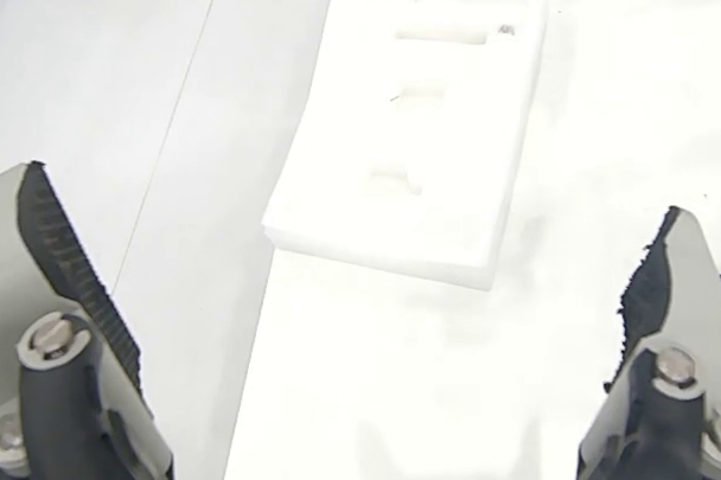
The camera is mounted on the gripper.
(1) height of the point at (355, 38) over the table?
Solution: around 1.3 in
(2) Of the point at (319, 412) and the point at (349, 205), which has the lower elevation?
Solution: the point at (319, 412)
